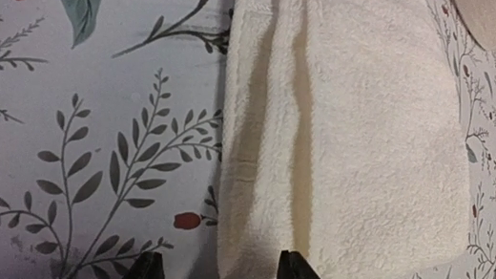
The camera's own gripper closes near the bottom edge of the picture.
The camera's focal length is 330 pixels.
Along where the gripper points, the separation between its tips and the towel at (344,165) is 4 centimetres.
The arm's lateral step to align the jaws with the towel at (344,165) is 5 centimetres to the right.
